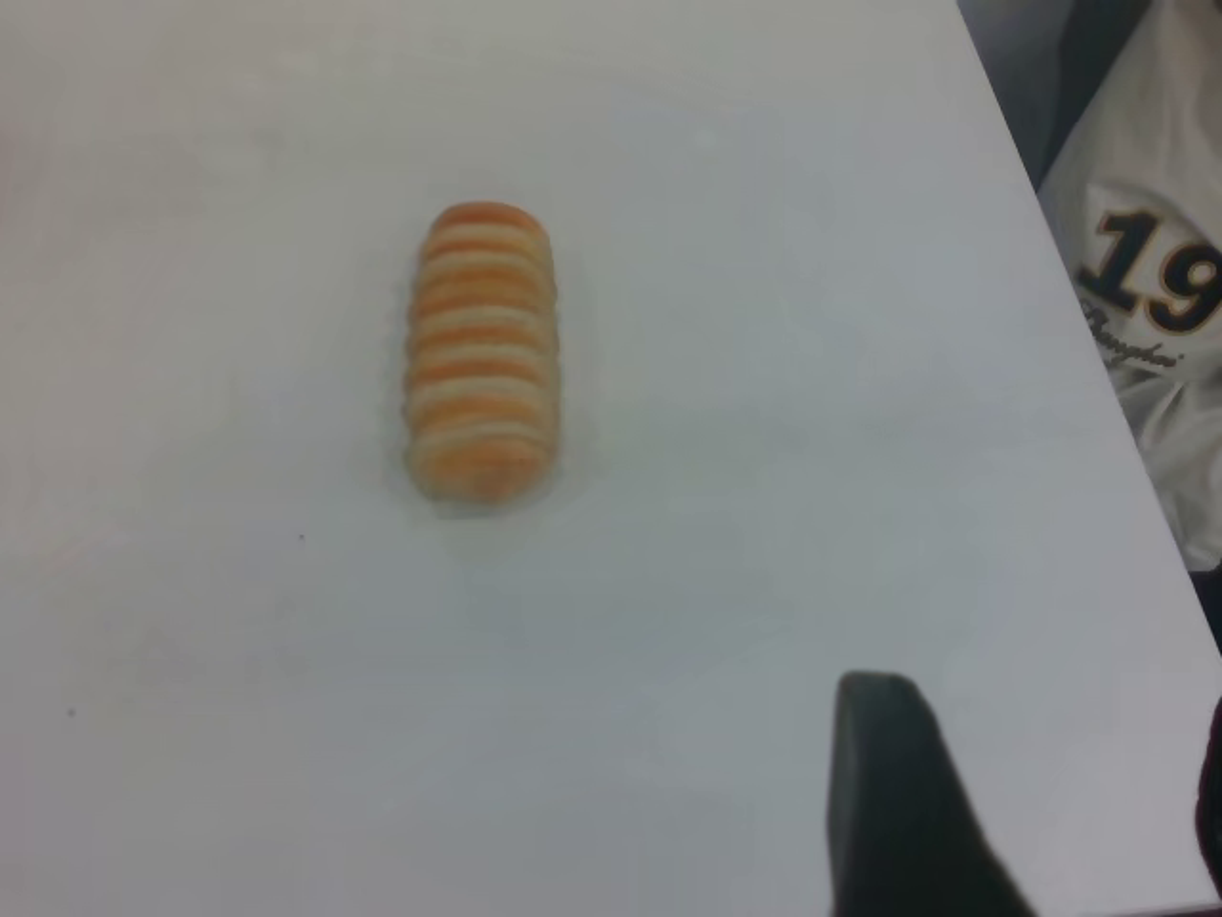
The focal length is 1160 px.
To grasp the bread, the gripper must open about 6.1 cm.
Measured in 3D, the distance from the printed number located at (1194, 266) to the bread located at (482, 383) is 41.7 cm.
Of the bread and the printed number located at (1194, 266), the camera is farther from the printed number.
